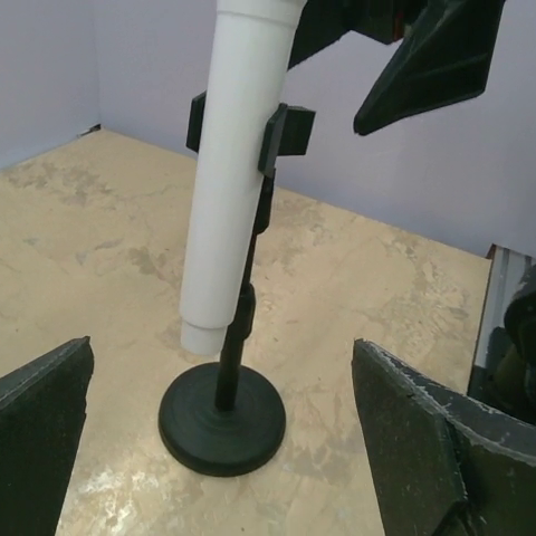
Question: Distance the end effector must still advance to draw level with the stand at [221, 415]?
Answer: That'd be 9.8 cm.

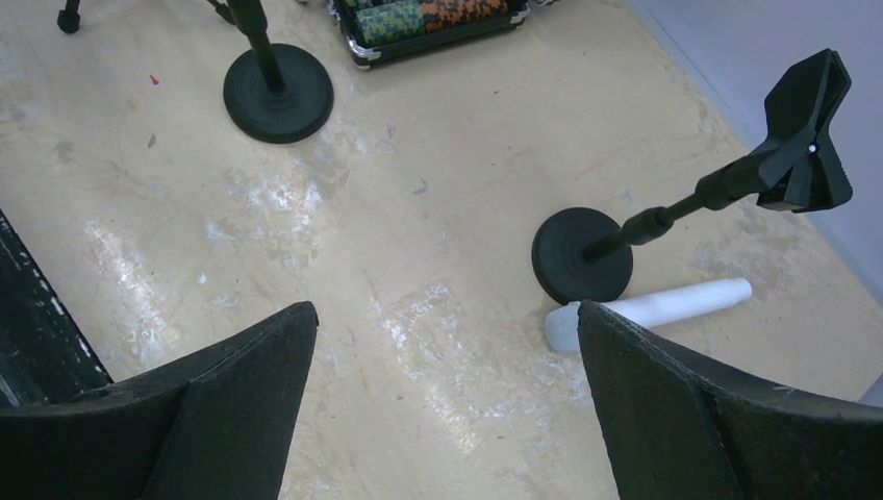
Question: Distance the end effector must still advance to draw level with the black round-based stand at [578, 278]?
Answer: That'd be 21.9 cm.

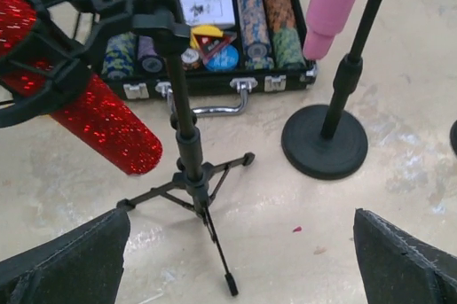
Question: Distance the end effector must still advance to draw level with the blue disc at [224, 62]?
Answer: That'd be 37.0 cm.

